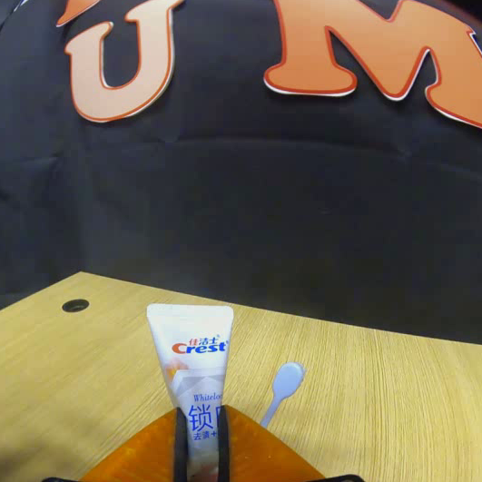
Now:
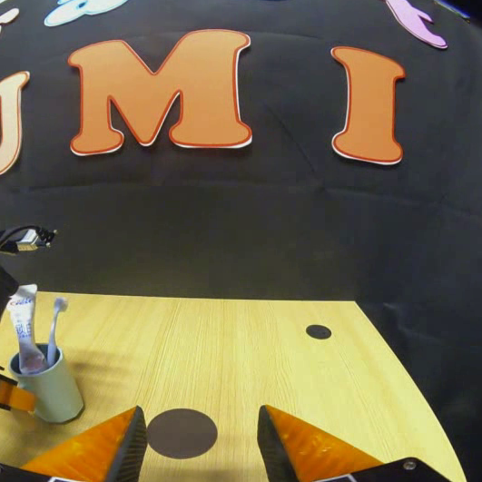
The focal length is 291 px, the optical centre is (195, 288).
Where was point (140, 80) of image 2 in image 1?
[368, 21]
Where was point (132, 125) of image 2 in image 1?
[371, 68]
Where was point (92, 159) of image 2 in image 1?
[300, 102]
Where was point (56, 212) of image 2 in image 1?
[222, 178]
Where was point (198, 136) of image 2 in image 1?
[462, 109]
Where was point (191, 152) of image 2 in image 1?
[452, 126]
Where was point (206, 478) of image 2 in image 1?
out of view
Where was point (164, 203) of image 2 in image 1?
[409, 191]
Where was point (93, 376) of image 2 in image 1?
hidden
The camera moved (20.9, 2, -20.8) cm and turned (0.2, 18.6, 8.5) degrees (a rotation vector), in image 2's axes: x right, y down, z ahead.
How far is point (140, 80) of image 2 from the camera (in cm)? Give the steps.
Same point in image 1: (368, 21)
Lens distortion: too large to triangulate
Estimated depth ≈ 40.6 cm
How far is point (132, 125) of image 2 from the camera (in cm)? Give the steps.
Same point in image 1: (371, 68)
Lens distortion: too large to triangulate
Estimated depth ≈ 46.4 cm
